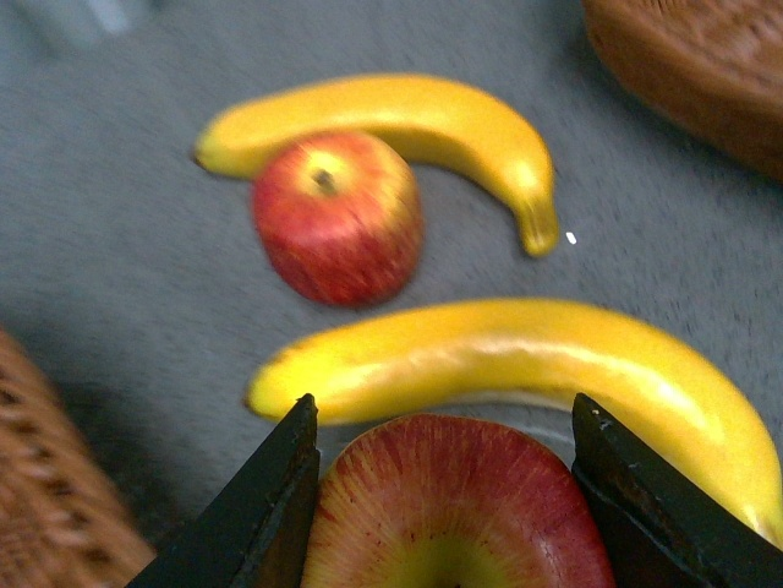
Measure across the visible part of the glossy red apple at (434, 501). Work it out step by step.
Actual size ≈ 4.6 cm
Opposite edges: (318, 501), (584, 501)
Size in pixels = 584 − 318 = 266 px
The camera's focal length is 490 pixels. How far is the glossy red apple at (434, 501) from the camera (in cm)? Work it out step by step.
Depth = focal length × actual size ÷ size in pixels = 490 × 4.6 ÷ 266 = 8.5 cm
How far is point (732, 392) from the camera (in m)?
0.162
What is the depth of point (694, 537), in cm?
6.3
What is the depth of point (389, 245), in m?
0.184
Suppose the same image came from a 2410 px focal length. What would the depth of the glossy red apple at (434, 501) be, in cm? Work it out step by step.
Depth = focal length × actual size ÷ size in pixels = 2410 × 4.6 ÷ 266 = 41.7 cm
